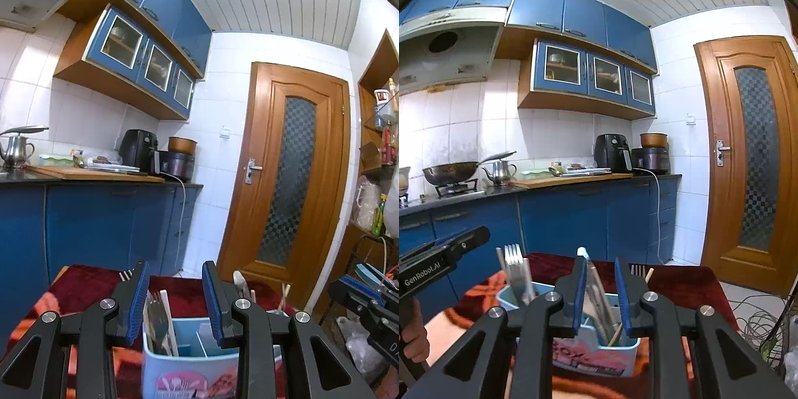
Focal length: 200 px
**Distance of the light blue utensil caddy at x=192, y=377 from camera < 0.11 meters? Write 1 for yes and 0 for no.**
0

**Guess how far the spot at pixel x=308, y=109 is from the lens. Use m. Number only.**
1.25

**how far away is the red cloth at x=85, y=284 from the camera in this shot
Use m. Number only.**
0.34

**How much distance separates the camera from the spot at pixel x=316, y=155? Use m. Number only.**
1.26

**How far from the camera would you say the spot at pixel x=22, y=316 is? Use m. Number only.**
0.39

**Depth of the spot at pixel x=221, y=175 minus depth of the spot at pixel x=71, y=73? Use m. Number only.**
0.84

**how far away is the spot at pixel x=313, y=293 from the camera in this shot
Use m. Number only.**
1.29

